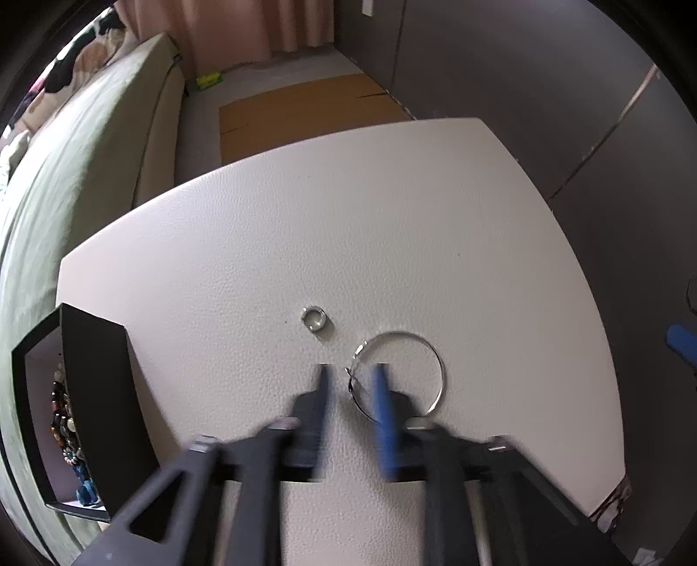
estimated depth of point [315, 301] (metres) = 0.138
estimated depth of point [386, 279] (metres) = 0.142
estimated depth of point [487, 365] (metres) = 0.129
